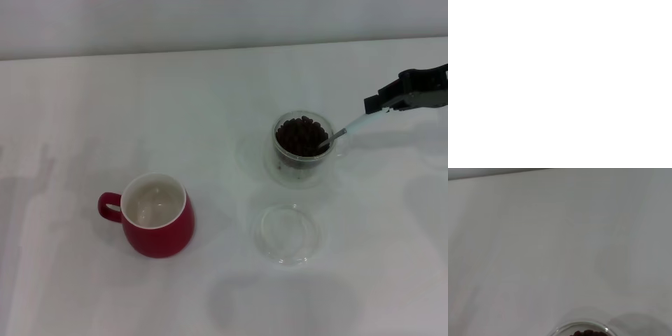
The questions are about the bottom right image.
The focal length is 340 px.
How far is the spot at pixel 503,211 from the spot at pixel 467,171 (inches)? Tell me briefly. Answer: Between the spot at pixel 503,211 and the spot at pixel 467,171, the distance is 5.6 in.
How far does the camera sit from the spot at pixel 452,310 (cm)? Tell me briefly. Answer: The camera is separated from the spot at pixel 452,310 by 48.0 cm.
